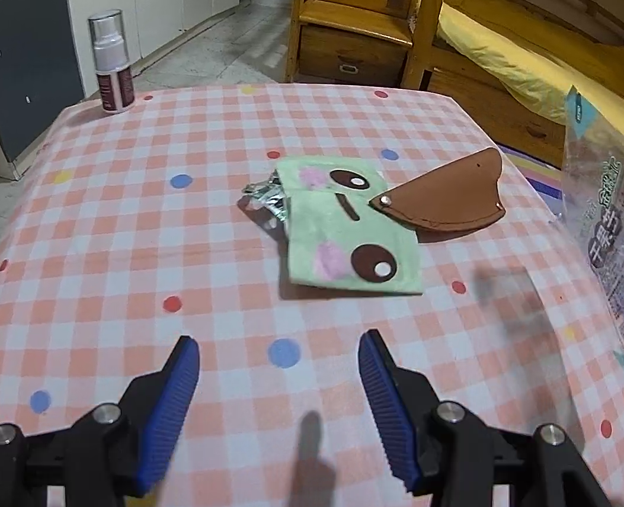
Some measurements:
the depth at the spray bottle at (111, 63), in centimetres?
about 25.1cm
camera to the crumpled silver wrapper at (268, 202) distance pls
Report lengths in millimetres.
about 211mm
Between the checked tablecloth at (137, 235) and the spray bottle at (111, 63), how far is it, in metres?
about 0.179m
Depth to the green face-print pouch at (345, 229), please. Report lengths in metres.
about 0.196m
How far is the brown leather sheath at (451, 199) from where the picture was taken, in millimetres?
about 237mm
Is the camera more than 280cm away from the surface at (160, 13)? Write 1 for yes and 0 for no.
0
